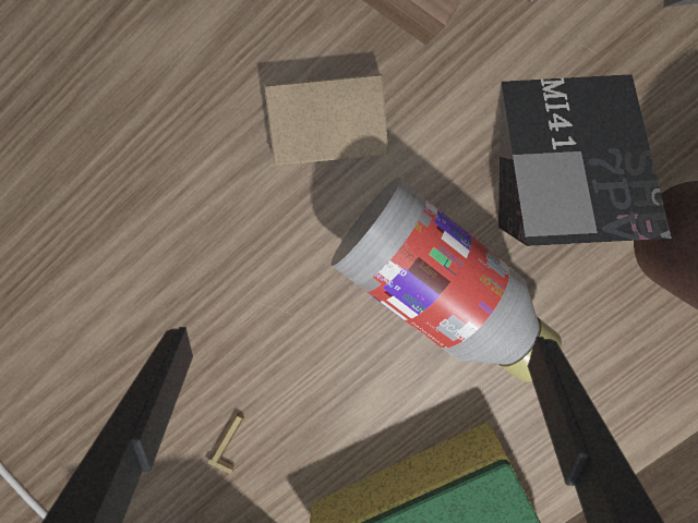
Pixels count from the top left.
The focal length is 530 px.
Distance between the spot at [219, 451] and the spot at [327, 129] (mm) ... 186 mm
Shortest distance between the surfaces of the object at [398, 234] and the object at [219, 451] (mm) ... 106 mm
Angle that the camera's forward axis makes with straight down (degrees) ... 15 degrees
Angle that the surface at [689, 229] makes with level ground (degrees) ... 88 degrees
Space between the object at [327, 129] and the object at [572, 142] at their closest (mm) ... 56 mm
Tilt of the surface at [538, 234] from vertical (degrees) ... 59 degrees
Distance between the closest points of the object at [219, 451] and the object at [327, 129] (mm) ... 138 mm
